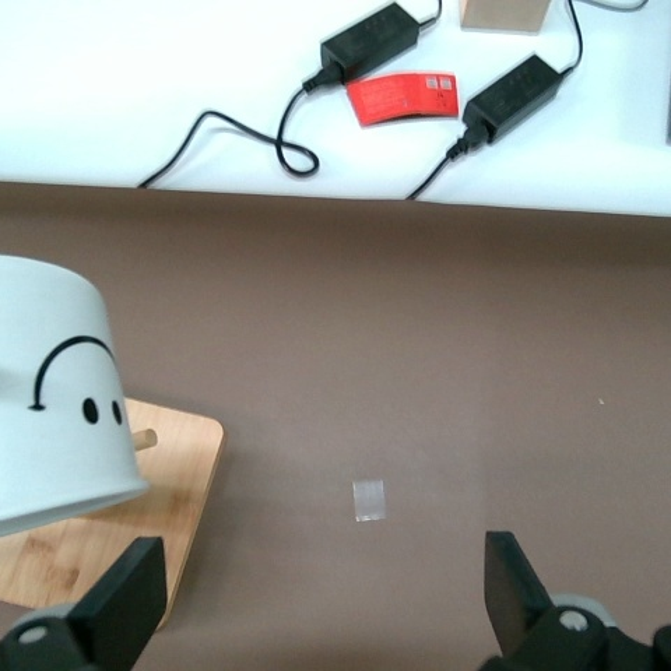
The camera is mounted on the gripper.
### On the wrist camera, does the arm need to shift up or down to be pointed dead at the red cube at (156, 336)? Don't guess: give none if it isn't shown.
none

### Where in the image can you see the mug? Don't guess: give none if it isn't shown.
(7, 407)

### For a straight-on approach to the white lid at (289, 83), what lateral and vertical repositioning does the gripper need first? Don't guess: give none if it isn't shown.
none

